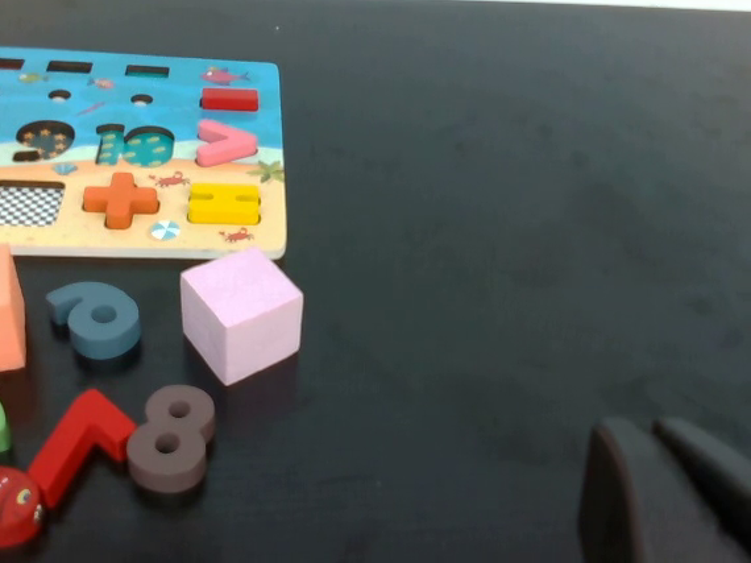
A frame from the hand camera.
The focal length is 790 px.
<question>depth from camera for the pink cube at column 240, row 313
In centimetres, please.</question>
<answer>About 25.8 cm from the camera.</answer>
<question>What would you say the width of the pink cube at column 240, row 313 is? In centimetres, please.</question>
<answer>roughly 4.3 cm</answer>
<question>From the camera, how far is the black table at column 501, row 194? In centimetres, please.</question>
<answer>I'd estimate 37.1 cm.</answer>
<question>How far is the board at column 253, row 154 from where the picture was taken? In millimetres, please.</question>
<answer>I'd say 368 mm.</answer>
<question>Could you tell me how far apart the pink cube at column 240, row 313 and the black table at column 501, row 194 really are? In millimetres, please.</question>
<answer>About 165 mm apart.</answer>
